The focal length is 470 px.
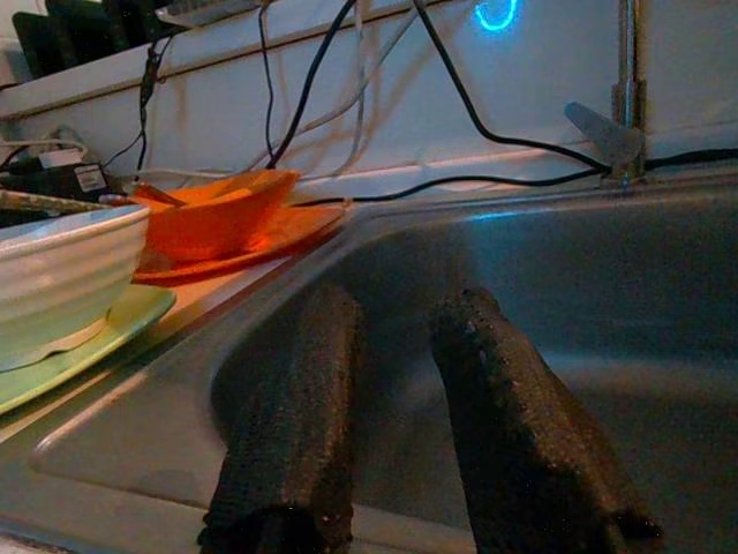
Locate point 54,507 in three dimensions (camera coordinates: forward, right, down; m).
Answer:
(0.155, -0.106, 0.079)

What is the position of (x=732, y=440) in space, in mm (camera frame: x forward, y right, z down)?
(364, 287, 133)

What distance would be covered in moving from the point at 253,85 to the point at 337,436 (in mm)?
604

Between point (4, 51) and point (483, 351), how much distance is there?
1.035 m

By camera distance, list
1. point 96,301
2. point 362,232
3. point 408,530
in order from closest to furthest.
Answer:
point 408,530, point 96,301, point 362,232

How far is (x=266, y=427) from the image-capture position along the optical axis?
64 millimetres

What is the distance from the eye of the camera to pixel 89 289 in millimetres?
253

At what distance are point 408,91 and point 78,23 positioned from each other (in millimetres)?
596

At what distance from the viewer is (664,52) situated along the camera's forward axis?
0.433m

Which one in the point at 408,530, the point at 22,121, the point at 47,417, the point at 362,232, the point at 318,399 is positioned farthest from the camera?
the point at 22,121

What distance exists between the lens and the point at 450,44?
1.624 feet

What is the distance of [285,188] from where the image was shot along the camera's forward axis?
42.3 centimetres

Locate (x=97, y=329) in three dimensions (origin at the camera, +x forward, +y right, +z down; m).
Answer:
(0.281, -0.166, 0.035)

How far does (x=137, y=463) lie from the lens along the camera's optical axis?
17.2 cm

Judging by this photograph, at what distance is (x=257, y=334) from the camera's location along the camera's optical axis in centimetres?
29.2

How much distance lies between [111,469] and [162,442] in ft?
0.062

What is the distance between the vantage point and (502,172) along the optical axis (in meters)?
0.515

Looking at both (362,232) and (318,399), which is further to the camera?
(362,232)

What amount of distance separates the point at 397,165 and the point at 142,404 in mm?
431

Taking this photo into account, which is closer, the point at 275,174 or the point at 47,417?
the point at 47,417

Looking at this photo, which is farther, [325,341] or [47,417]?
[47,417]

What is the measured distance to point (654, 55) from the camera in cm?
43.7

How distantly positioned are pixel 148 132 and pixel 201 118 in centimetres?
11.0
